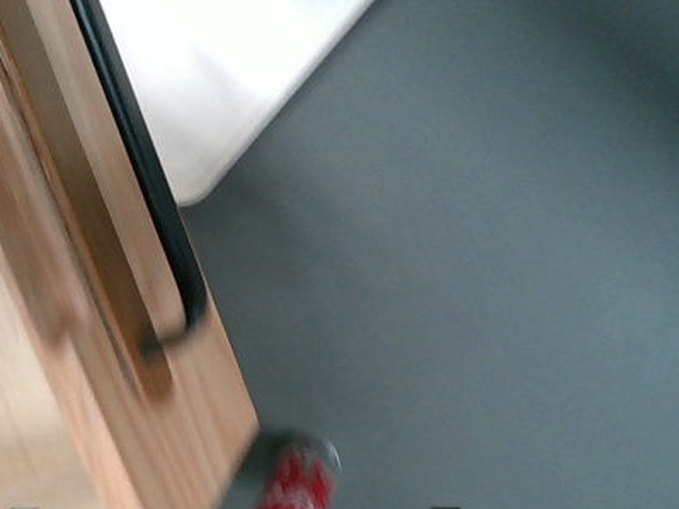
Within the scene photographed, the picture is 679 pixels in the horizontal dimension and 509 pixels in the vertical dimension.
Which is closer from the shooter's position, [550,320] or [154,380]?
[154,380]

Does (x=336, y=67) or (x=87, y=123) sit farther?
(x=336, y=67)

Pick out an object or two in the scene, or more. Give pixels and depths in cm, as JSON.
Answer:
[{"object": "beige tray", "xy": [228, 9], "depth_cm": 47.7}]

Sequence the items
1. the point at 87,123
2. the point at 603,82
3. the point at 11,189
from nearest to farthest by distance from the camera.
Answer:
the point at 11,189, the point at 87,123, the point at 603,82

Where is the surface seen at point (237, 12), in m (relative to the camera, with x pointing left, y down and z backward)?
(0.074, -0.173, -0.477)

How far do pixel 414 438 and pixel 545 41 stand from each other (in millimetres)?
305

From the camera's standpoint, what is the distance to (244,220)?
1.663 feet

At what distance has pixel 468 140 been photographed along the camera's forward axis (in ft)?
1.571

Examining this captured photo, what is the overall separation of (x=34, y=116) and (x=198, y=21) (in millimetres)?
317

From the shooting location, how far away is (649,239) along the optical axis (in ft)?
1.571

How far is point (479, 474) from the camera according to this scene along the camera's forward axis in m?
0.525

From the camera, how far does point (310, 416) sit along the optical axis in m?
0.532

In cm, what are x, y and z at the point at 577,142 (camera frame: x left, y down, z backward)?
(-16.1, -7.6, -47.2)

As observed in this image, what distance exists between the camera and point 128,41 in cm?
48.9

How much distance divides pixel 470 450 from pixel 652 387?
0.139 m

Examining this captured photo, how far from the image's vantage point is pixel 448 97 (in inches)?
18.70

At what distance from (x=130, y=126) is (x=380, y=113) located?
0.307 m

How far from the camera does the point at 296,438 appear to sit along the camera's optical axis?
53.7cm
